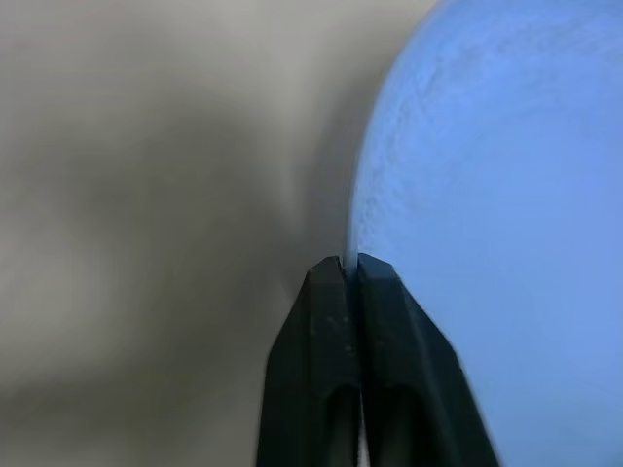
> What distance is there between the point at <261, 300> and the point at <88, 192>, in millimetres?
53
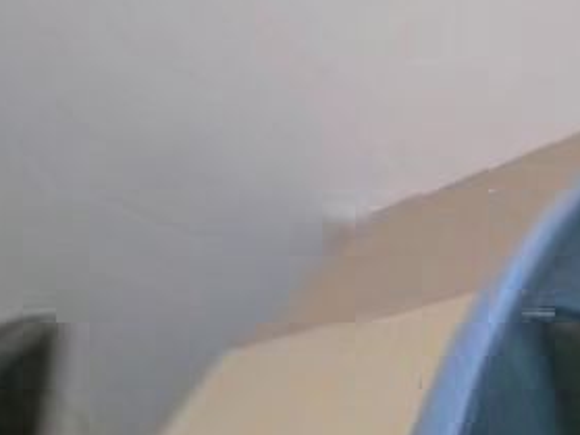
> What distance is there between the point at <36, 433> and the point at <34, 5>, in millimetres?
876
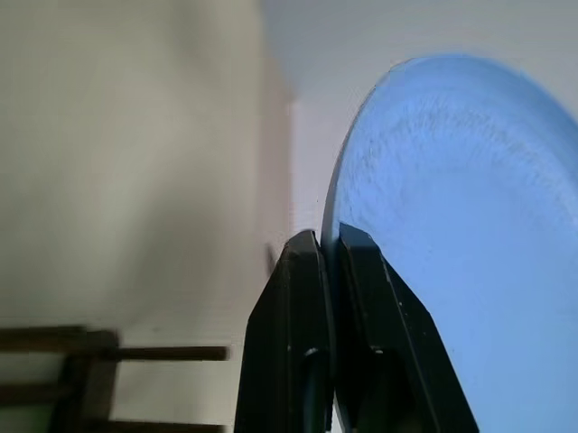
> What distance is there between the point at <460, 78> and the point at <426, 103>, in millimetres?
23
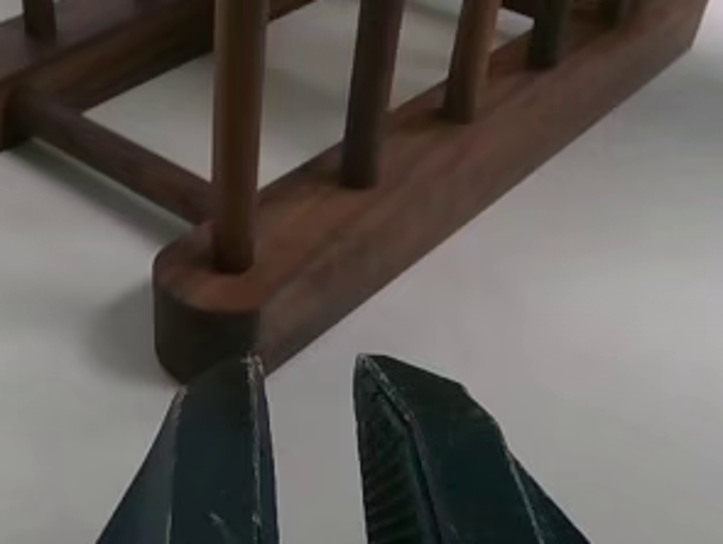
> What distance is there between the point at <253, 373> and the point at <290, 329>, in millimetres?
87
